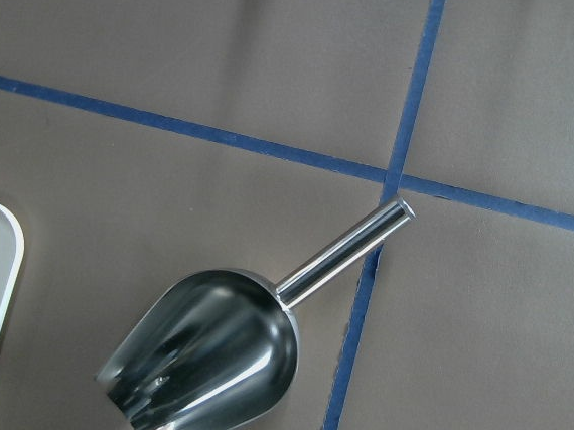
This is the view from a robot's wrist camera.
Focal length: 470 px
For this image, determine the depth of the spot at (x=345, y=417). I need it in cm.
32 centimeters
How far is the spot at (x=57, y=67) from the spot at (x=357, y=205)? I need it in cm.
24 centimeters
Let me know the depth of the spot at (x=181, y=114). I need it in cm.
34 centimeters
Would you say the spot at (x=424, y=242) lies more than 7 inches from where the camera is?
yes
